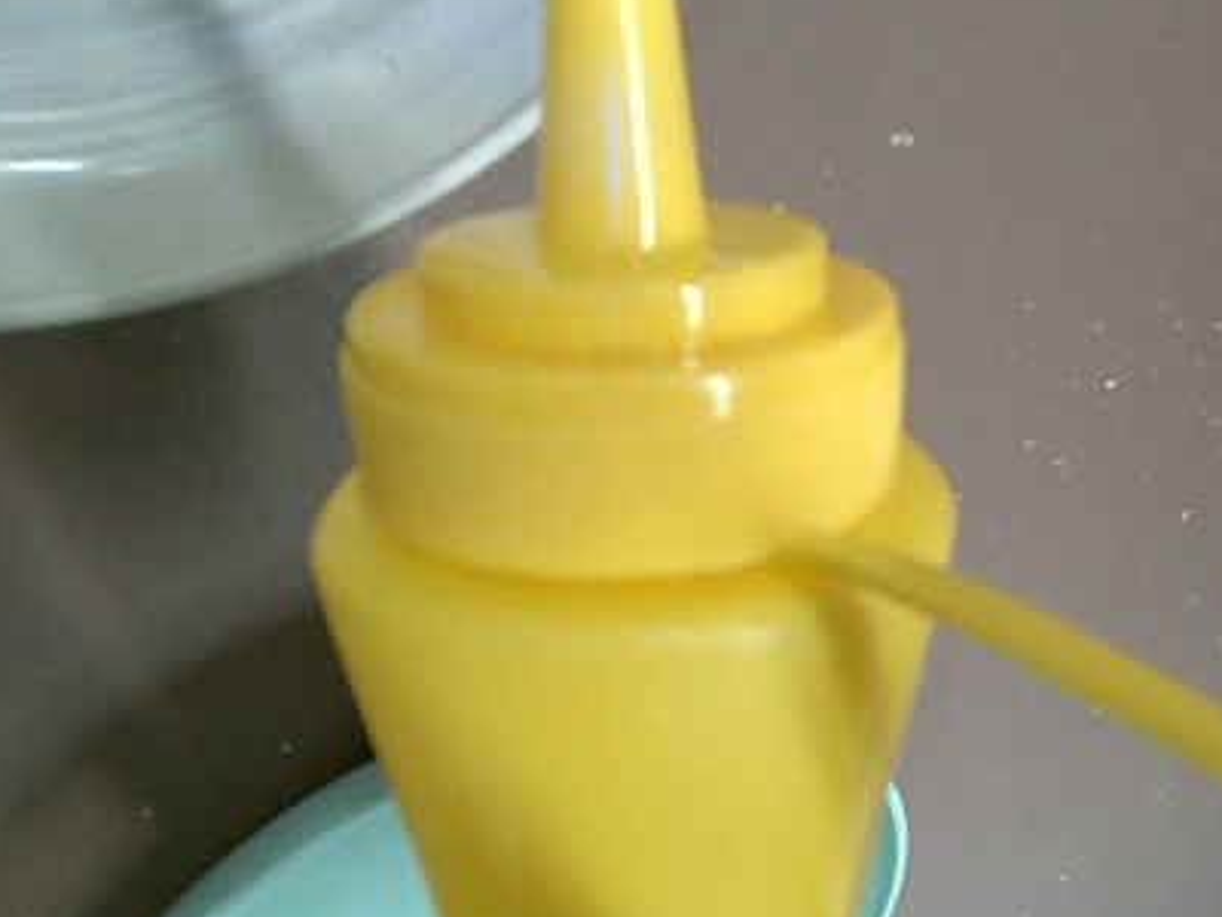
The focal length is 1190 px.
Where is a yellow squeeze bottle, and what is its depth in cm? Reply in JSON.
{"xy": [627, 386], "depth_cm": 6.9}
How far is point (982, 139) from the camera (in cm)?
22.0
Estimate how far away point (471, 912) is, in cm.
8.3
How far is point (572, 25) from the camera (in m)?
0.068
